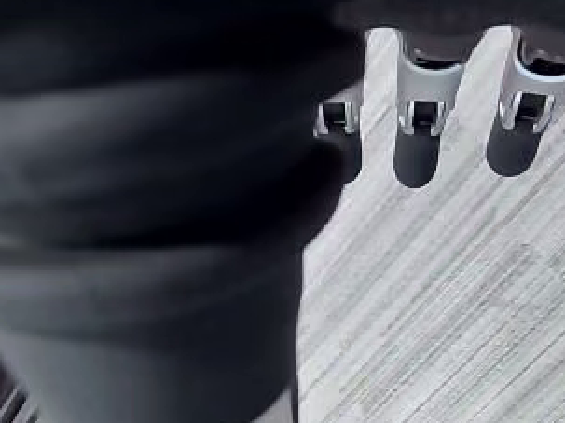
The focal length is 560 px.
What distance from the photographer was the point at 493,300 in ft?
2.254

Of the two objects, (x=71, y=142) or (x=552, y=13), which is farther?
(x=552, y=13)

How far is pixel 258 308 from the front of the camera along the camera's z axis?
0.255ft

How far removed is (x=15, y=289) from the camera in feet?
0.212

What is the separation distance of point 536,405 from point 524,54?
1.982 feet

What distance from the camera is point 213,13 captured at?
5.6 centimetres

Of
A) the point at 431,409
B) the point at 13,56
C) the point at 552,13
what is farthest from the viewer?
the point at 431,409

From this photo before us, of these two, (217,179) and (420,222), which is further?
(420,222)

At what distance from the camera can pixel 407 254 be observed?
31.19 inches

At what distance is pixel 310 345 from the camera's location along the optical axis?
89.4 cm

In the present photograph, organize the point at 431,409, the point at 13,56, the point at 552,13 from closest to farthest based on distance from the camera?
the point at 13,56
the point at 552,13
the point at 431,409

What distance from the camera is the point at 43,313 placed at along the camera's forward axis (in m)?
0.065

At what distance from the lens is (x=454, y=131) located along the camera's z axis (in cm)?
77.6

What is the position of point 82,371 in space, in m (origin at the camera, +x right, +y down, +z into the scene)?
(-0.025, 0.021, 0.073)

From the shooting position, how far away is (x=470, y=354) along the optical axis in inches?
27.33

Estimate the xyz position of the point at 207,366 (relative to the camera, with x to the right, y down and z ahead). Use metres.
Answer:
(-0.010, 0.022, 0.078)

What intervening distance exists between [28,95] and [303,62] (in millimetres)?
29

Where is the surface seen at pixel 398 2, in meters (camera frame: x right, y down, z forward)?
(0.016, -0.028, 0.076)

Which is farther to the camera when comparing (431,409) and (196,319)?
(431,409)

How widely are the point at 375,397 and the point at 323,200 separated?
764 mm

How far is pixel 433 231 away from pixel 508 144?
0.614 meters

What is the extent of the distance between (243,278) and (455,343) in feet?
2.291
